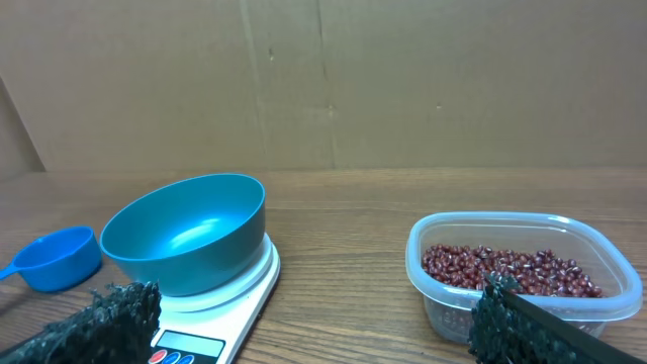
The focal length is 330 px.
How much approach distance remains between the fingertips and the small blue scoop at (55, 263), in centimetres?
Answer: 23.7 cm
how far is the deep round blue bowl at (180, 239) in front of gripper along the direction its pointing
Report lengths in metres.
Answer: 0.262 m
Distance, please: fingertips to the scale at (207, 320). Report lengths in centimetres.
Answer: 25.8 cm
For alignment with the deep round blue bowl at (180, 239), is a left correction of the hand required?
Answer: yes
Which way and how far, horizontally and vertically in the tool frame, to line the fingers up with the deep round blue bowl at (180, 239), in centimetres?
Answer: left: 17.4 cm and down: 16.1 cm
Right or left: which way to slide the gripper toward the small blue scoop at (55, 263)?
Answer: left
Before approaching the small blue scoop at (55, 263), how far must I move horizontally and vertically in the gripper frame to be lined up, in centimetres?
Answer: left: 31.9 cm and down: 18.0 cm
